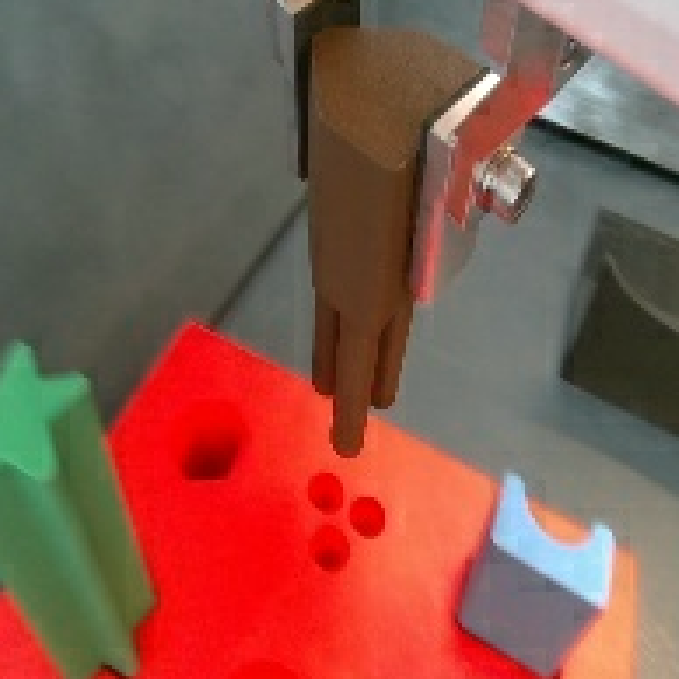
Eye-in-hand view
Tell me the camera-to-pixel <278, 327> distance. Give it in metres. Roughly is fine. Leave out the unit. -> 0.36
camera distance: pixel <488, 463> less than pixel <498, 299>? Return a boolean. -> true
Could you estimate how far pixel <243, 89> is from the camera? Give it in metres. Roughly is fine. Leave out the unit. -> 0.39
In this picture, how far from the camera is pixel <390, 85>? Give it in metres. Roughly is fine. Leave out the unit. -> 0.12
